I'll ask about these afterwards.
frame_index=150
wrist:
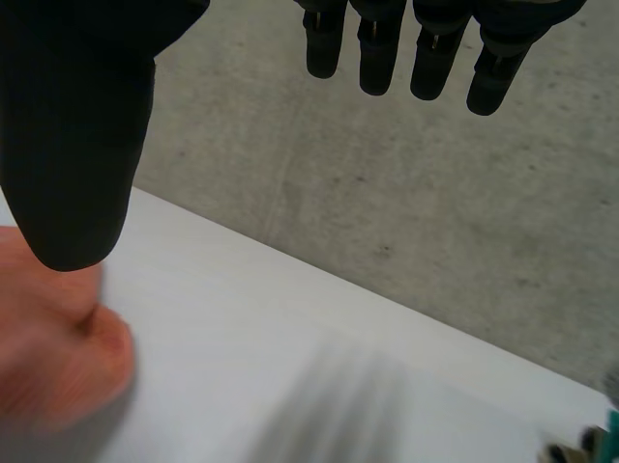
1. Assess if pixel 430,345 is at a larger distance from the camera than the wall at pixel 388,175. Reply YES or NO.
NO
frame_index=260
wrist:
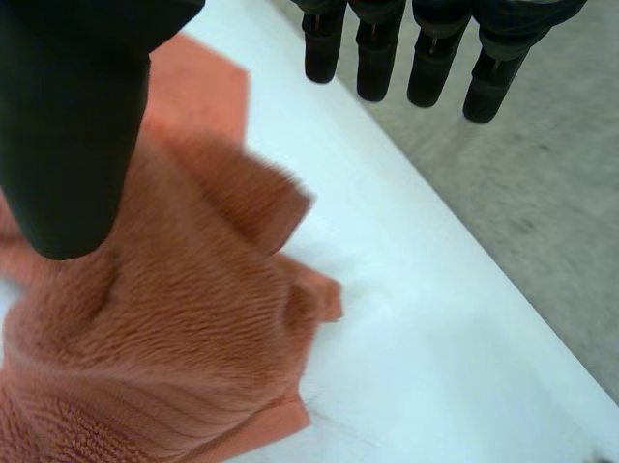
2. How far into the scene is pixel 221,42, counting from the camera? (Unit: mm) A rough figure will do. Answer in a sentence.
Along the camera's viewing axis, pixel 221,42 is 525 mm out.
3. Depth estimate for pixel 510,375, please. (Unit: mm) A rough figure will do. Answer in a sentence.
The camera depth at pixel 510,375 is 409 mm.
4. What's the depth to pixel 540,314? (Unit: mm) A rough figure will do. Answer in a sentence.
Pixel 540,314 sits 595 mm from the camera.
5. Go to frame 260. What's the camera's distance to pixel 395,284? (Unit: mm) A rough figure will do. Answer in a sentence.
Pixel 395,284 appears at a camera distance of 385 mm.
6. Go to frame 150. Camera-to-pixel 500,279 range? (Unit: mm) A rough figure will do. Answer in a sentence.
From where the picture was taken, pixel 500,279 is about 561 mm away.
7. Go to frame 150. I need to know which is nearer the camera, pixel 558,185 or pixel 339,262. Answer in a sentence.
Comparing pixel 558,185 and pixel 339,262, the smaller distance from the camera belongs to pixel 558,185.
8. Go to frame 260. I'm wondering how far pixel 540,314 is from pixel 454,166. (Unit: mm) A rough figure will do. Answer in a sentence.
A straight line from pixel 454,166 to pixel 540,314 would be 275 mm long.
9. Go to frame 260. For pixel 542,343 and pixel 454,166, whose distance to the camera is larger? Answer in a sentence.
Of the pair pixel 542,343 and pixel 454,166, the one farther out is pixel 454,166.
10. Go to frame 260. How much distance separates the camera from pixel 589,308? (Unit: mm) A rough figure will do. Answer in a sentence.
The camera sees pixel 589,308 at a depth of 556 mm.
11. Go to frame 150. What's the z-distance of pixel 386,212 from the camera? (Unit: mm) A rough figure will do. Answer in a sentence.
The photo places pixel 386,212 at a depth of 607 mm.
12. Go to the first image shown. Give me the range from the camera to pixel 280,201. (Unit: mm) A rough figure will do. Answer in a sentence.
Pixel 280,201 sits 672 mm from the camera.
